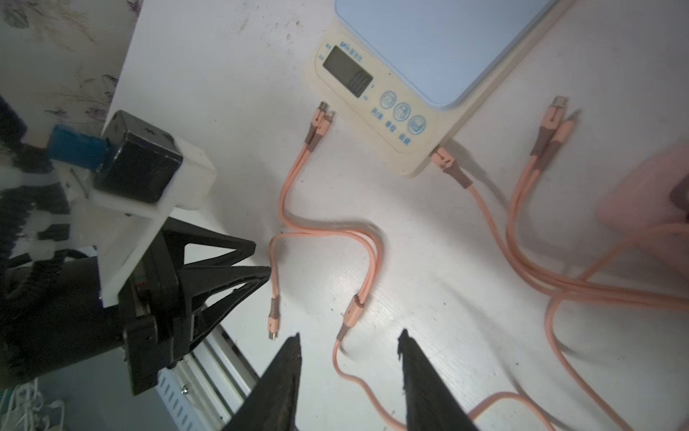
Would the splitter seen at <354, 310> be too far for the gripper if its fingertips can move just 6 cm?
Yes
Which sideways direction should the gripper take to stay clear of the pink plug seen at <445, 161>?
Left
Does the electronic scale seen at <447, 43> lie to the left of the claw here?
No
